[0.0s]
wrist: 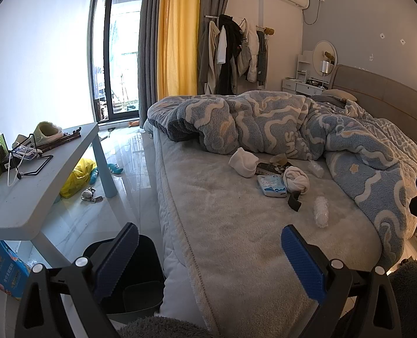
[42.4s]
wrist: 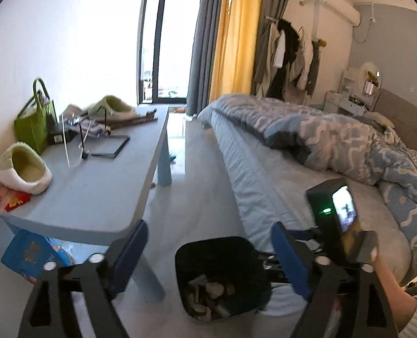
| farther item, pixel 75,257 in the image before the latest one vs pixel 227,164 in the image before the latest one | pixel 75,257 in the image before the latest one |
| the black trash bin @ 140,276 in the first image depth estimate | 527 millimetres |
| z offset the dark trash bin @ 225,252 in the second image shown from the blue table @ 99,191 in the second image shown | 185 millimetres |
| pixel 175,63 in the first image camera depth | 1697 millimetres |
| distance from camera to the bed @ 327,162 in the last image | 492 millimetres |
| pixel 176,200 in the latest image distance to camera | 957 millimetres |
